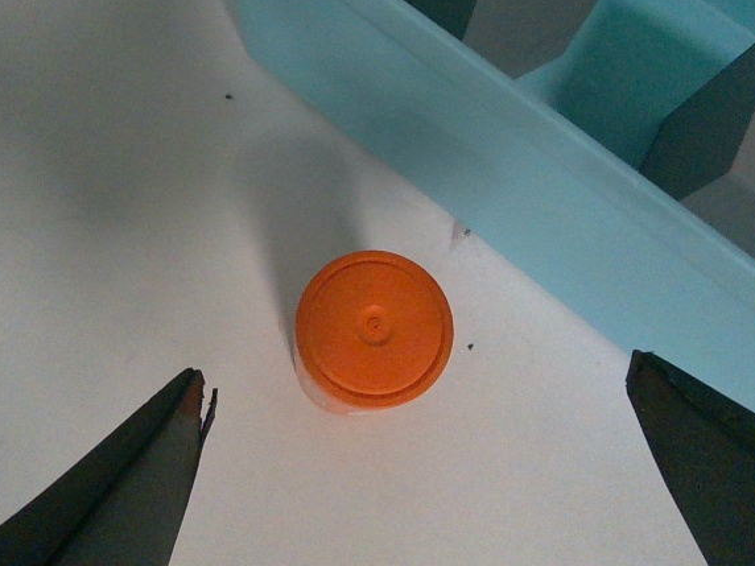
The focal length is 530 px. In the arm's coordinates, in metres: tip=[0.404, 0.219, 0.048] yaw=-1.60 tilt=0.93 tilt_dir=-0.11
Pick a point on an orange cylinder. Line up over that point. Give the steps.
Orange cylinder: at (372, 330)
Where the gripper would land: (359, 404)
Offset right in the image ~ 0.003 m
Offset up in the image ~ 0.021 m
Image right, in the arm's axes = (cos(yaw), sin(yaw)) = (cos(-1.60), sin(-1.60)) = (-0.029, -1.000)
Image up, in the arm's axes = (-sin(yaw), cos(yaw)) = (1.000, -0.029)
Move = offset right * image right + offset up * image up = 0.003 * (-0.029, -1.000) + 0.021 * (1.000, -0.029) = (0.021, -0.004) m
New position = tip + move = (0.404, 0.219) + (0.021, -0.004) = (0.425, 0.215) m
Distance to move = sqrt(0.021**2 + (-0.004)**2) = 0.021 m
Lined up already (within 0.02 m)? 0.021 >= 0.02, so no
